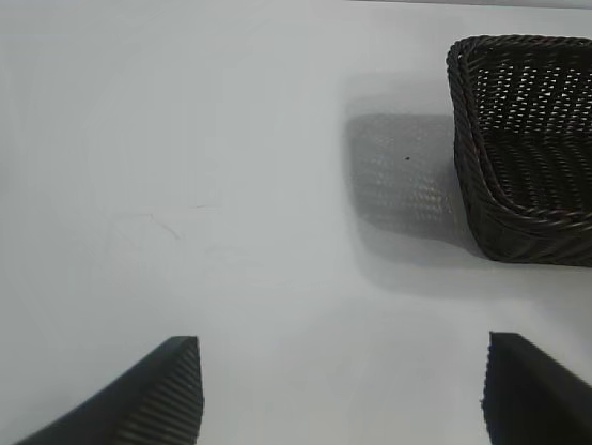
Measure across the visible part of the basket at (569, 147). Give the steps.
True size ≈ 18.6 cm
Edge pixels: (565, 37), (565, 263)
Size in the image = 263 − 37 = 226 px
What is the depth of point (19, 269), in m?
0.40
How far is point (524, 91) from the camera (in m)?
0.48
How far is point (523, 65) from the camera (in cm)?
46.2
